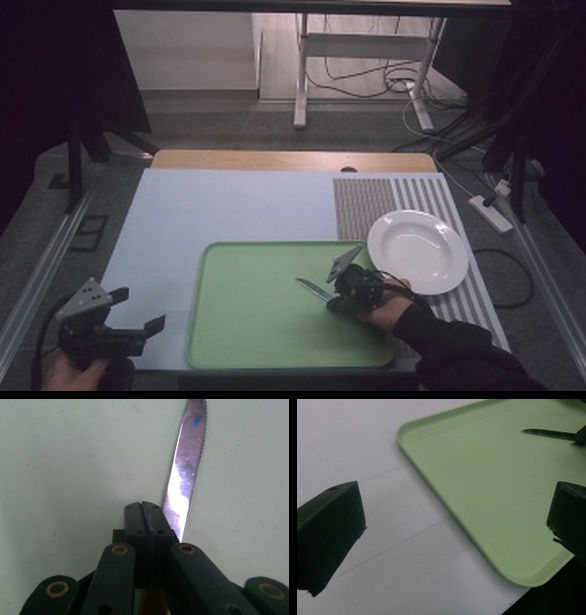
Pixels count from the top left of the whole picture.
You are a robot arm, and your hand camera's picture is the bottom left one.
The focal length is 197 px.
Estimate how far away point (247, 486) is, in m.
0.108
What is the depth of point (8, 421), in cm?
13.1
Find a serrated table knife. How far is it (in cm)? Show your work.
Position in the image: (183, 466)
Edge pixels: (173, 465), (197, 470)
Size in pixels = sqrt((197 - 173)**2 + (470 - 465)**2) = 25 px
Real size ~ 1.4 cm
Depth = focal length * real size / size in pixels = 197 * 1.4 / 25 = 11.0 cm
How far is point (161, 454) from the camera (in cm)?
11.6
